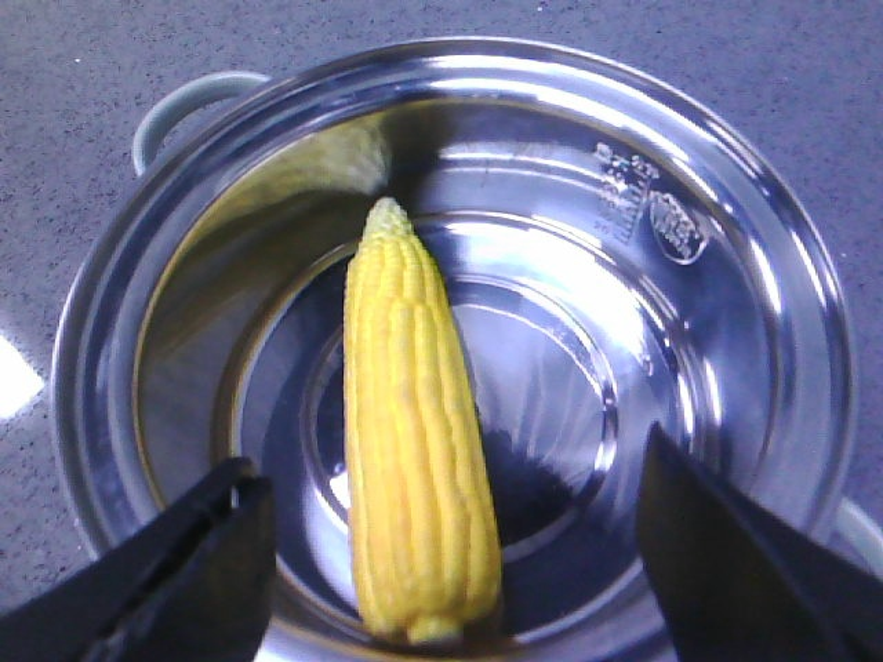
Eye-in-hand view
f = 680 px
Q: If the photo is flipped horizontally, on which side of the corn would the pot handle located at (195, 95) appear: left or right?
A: right
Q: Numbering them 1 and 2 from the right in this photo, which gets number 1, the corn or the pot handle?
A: the corn
